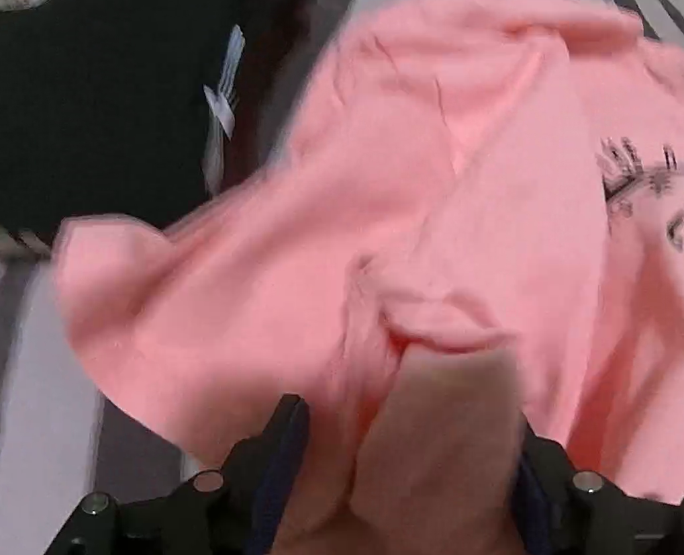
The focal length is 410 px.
Pick the farther one: the surface at (457, 126) or the surface at (332, 250). Answer: the surface at (457, 126)
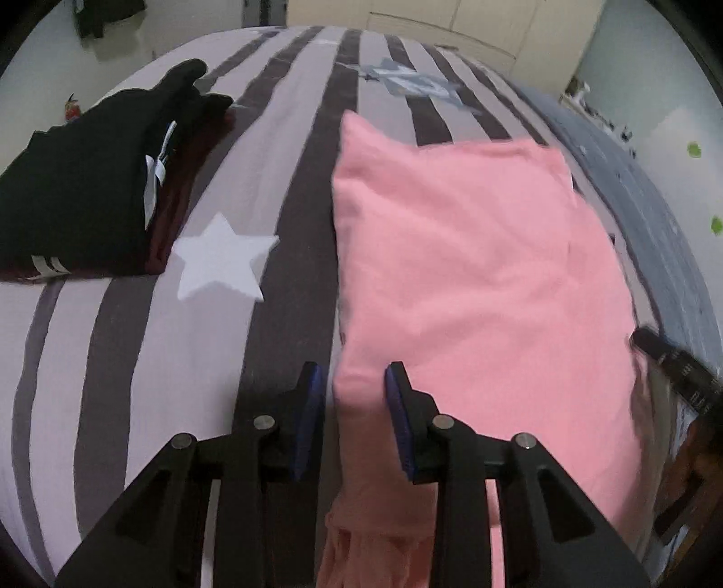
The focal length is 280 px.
Pick the farther one: the surface at (156, 216) or the surface at (477, 142). Answer: the surface at (477, 142)
